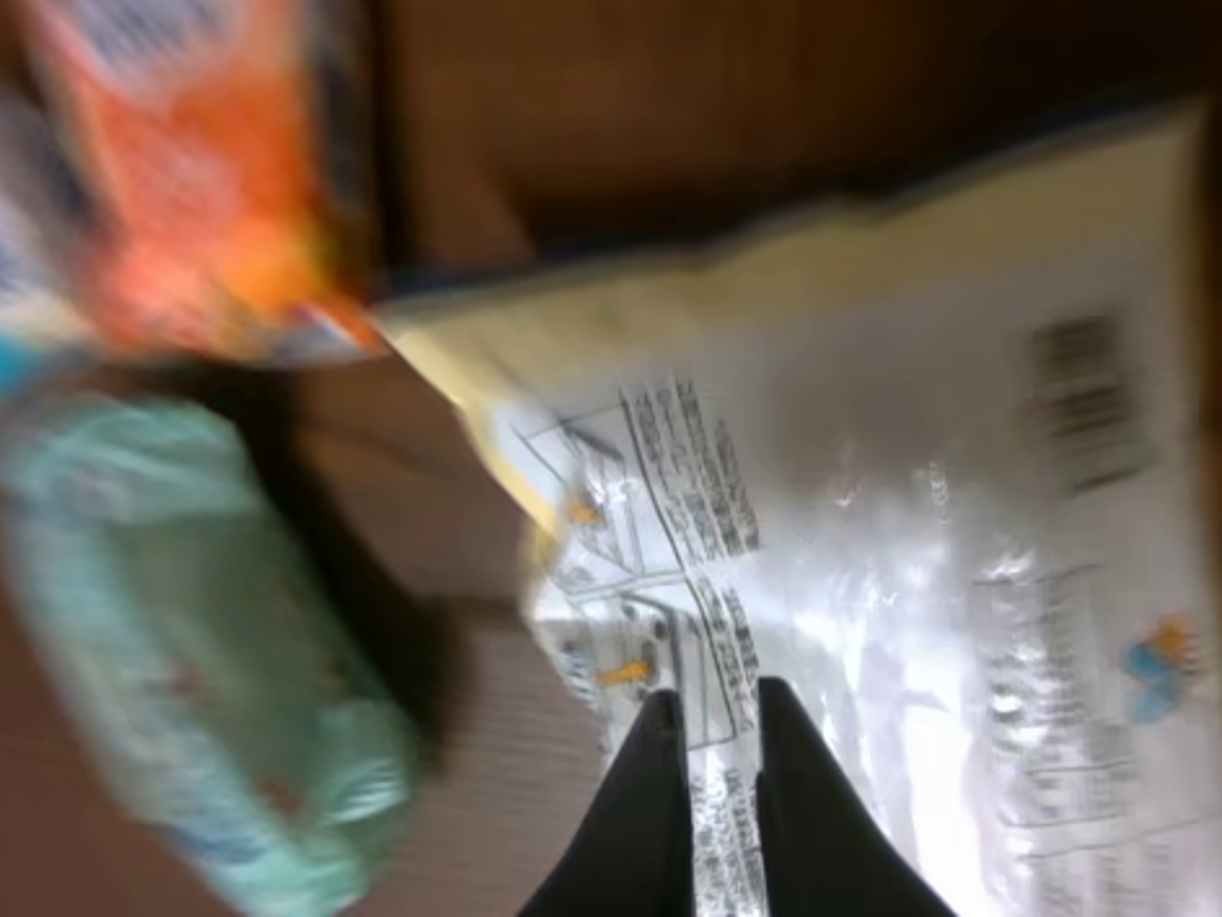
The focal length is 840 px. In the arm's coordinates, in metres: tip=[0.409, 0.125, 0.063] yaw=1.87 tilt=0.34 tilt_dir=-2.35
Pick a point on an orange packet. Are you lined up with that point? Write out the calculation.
Orange packet: pixel (198, 71)
Going straight down, the gripper lands at: (755, 578)
Gap right in the image: about -0.097 m
Gap up in the image: about 0.093 m
Image right, in the arm's axes = (cos(yaw), sin(yaw)) = (cos(1.87), sin(1.87)) = (-0.295, 0.956)
Image up, in the arm's axes = (-sin(yaw), cos(yaw)) = (-0.956, -0.295)
Move = gap right * image right + gap up * image up = -0.097 * (-0.295, 0.956) + 0.093 * (-0.956, -0.295) = (-0.060, -0.120) m
Target = tip + move = (0.409, 0.125) + (-0.060, -0.120) = (0.349, 0.005) m
Distance to move = sqrt((-0.060)^2 + (-0.120)^2) = 0.134 m
Lined up (within 0.02 m)? 0.134 >= 0.02, so no
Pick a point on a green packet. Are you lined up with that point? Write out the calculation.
Green packet: pixel (239, 718)
Going straight down, the gripper lands at: (755, 578)
Gap right in the image: about -0.095 m
Gap up in the image: about -0.026 m
Image right, in the arm's axes = (cos(yaw), sin(yaw)) = (cos(1.87), sin(1.87)) = (-0.295, 0.956)
Image up, in the arm's axes = (-sin(yaw), cos(yaw)) = (-0.956, -0.295)
Move = gap right * image right + gap up * image up = -0.095 * (-0.295, 0.956) + (-0.026) * (-0.956, -0.295) = (0.053, -0.083) m
Target = tip + move = (0.409, 0.125) + (0.053, -0.083) = (0.462, 0.042) m
Distance to move = sqrt(0.053^2 + (-0.083)^2) = 0.098 m
Lined up (within 0.02 m)? 0.098 >= 0.02, so no
